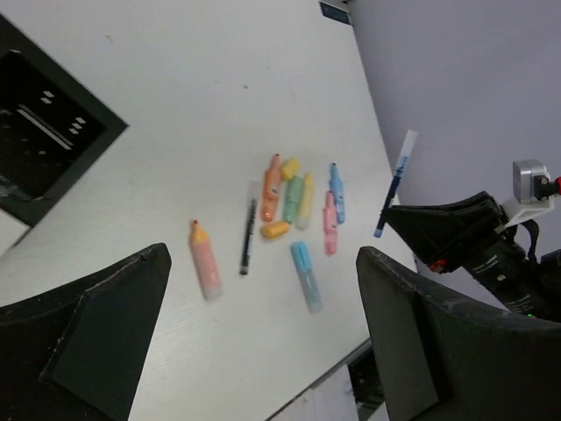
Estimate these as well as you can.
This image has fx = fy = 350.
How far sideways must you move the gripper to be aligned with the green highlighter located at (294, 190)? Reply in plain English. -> Probably 3.8 cm right.
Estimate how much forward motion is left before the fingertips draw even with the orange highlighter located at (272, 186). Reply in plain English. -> Roughly 28.9 cm ahead of the tips.
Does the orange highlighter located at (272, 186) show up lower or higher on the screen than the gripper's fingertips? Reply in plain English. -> The orange highlighter located at (272, 186) is higher in the photo.
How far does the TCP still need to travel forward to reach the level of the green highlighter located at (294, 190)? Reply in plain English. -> 30.8 cm forward.
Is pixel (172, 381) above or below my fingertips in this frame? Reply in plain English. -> In the frame, pixel (172, 381) is below the fingertips.
